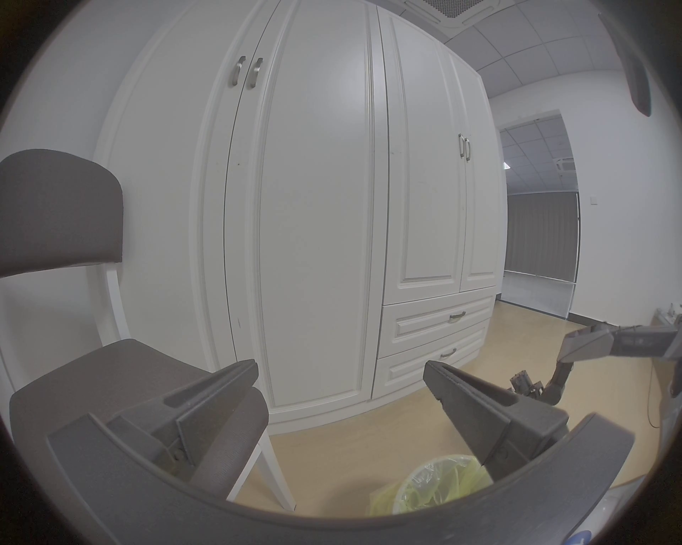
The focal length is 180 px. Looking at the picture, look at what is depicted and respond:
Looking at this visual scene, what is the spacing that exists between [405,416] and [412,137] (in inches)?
38.31

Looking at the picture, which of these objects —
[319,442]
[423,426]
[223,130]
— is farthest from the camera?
[423,426]

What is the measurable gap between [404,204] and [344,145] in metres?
0.233

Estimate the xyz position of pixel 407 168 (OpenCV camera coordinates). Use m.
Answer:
(0.198, -0.311, 0.481)

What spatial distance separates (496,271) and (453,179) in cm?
57.9

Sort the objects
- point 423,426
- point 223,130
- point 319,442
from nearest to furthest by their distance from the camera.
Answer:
1. point 223,130
2. point 319,442
3. point 423,426

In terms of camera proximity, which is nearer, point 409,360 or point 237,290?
point 237,290

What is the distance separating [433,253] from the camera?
57.2cm

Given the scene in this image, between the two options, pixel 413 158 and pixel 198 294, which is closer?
pixel 198 294

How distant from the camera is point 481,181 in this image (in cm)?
64.4

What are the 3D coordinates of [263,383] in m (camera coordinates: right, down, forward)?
(-0.203, 0.290, 0.421)

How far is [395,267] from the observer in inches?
20.31

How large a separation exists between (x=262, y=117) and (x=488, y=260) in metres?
1.026

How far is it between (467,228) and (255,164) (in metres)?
0.749

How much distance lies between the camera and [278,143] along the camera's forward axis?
344 millimetres

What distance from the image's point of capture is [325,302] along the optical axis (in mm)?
450

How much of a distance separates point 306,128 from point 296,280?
35.8 cm

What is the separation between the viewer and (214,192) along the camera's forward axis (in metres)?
0.314

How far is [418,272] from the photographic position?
1.827 feet

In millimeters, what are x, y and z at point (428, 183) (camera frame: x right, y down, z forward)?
(282, -289, 521)

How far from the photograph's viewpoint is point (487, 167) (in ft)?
2.157

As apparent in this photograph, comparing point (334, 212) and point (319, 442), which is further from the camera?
point (319, 442)

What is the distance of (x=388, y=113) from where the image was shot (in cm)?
42.8
